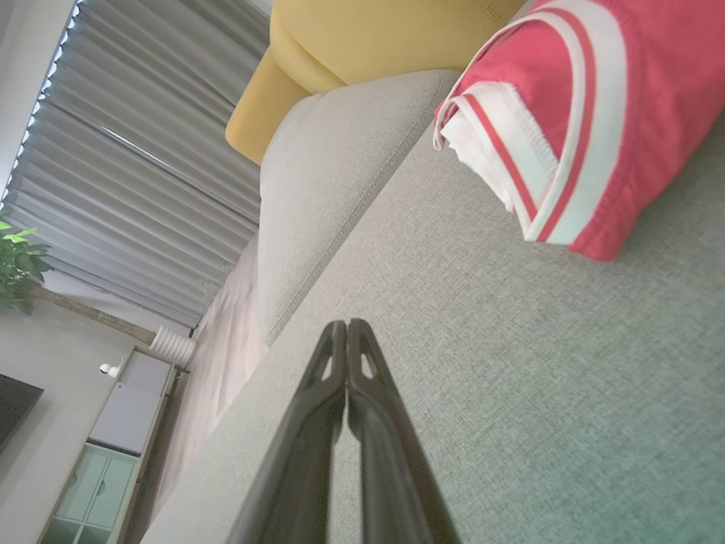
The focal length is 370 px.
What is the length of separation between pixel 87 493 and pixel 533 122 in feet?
8.311

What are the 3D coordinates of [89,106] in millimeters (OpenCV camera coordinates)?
(-2259, -1377, 3029)

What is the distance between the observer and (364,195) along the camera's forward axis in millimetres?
579

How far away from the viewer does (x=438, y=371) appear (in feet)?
0.631

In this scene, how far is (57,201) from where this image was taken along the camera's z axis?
323.4 centimetres

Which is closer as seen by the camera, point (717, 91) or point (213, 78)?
point (717, 91)

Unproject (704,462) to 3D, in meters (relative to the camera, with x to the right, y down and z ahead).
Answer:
(0.097, 0.054, 0.102)

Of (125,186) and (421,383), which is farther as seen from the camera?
(125,186)

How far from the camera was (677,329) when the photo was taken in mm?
124

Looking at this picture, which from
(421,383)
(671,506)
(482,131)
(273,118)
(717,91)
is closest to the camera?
(671,506)

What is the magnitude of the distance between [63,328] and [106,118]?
70.45 inches

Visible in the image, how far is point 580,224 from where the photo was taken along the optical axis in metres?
0.143

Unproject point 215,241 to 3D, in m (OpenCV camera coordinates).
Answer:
(-1.467, -0.304, 3.685)

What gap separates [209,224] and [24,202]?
1607 millimetres

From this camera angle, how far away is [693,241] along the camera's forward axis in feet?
0.440

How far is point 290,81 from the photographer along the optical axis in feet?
8.114

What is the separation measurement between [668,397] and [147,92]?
3.834m

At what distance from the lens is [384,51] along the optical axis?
0.795 meters

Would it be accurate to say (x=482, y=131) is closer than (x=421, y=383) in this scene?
Yes

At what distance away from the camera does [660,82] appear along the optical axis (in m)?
0.133

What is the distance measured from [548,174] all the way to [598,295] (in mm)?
51

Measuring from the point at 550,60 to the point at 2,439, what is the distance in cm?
299.2

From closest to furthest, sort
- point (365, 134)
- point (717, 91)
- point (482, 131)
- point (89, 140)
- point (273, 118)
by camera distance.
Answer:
point (717, 91), point (482, 131), point (365, 134), point (273, 118), point (89, 140)
